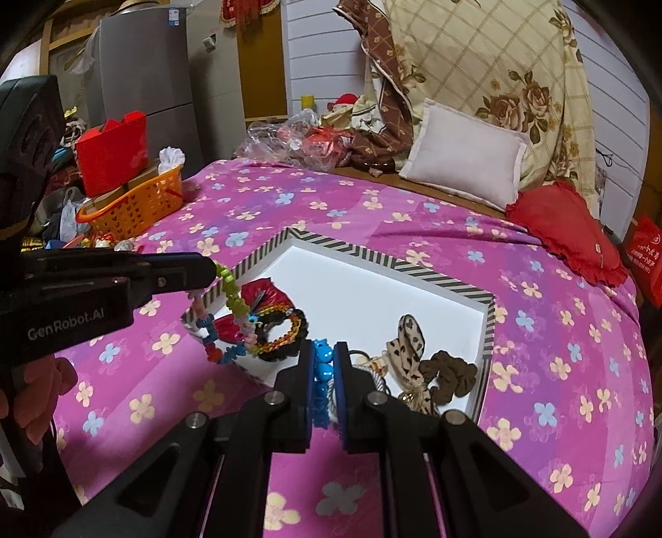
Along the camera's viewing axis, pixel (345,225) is 434 millimeters out.
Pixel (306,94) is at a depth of 986 millimeters.
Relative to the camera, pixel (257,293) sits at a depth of 311 millimeters.
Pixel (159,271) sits 105 millimeters from the camera.
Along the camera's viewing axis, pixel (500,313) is 291 millimeters out.
